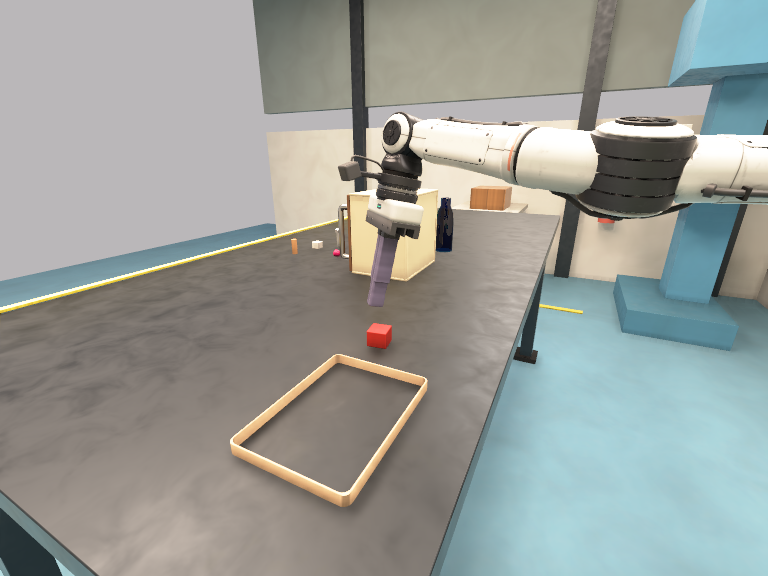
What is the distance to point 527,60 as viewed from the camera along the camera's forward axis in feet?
11.228

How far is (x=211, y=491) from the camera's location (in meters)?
0.367

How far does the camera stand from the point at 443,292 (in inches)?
35.31

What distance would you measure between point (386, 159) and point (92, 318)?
693 mm

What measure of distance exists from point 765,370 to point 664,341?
491 millimetres

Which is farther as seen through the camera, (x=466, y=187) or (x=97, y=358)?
(x=466, y=187)

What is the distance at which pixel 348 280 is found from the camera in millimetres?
985

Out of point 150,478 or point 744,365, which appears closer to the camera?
point 150,478

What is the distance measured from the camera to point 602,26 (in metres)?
3.057

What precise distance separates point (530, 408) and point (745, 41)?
2.251 meters

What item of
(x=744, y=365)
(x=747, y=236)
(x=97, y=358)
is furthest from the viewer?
(x=747, y=236)

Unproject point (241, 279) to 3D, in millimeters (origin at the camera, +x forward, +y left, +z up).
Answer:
(996, 387, 23)

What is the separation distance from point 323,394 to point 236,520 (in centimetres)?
19.6

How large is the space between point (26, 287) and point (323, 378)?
453.0 cm

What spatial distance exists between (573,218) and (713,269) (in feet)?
4.073

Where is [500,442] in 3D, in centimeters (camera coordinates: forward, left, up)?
(162.1, -51.5, -68.4)

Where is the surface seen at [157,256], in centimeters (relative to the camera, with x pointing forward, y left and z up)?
(464.8, 287.3, 40.0)

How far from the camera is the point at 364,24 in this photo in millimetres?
3992

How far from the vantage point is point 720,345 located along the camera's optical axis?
2380 mm

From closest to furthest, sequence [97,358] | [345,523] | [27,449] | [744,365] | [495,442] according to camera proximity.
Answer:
[345,523]
[27,449]
[97,358]
[495,442]
[744,365]

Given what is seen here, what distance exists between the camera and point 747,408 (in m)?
1.833

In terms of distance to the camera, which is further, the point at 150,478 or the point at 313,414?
the point at 313,414

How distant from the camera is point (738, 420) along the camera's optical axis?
1751 millimetres
